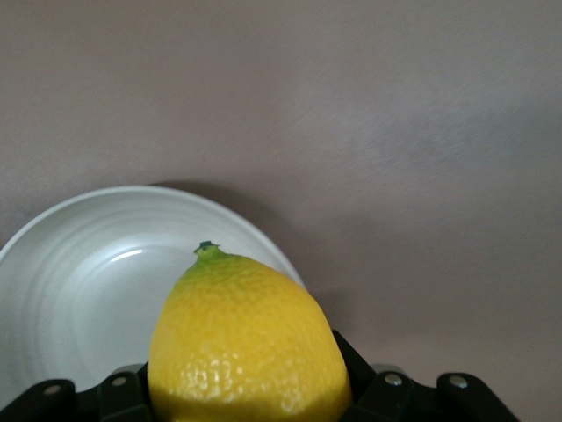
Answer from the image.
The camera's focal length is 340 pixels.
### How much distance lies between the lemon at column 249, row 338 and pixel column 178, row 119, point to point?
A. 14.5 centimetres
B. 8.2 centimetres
A

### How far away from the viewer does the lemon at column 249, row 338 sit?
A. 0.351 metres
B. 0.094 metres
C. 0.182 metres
B

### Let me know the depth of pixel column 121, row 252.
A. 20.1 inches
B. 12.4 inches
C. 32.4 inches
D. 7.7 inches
D

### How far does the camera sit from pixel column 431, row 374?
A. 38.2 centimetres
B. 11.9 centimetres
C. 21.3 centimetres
C

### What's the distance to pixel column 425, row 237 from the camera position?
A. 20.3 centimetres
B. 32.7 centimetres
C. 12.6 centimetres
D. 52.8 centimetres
A

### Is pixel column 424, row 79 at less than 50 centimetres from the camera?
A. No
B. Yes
B

